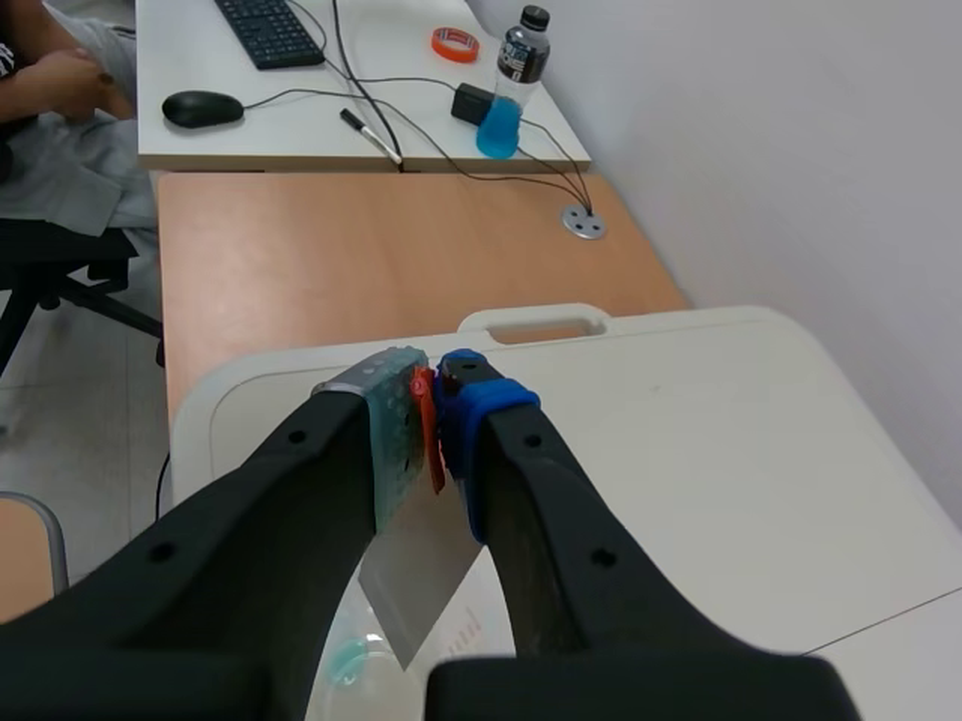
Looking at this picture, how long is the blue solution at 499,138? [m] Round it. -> 0.09m
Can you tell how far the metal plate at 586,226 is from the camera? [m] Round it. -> 0.90m
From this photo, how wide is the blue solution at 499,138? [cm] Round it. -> 6cm
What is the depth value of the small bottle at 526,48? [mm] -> 793mm
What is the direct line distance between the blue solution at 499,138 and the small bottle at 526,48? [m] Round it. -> 0.15m
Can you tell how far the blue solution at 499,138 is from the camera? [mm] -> 914mm
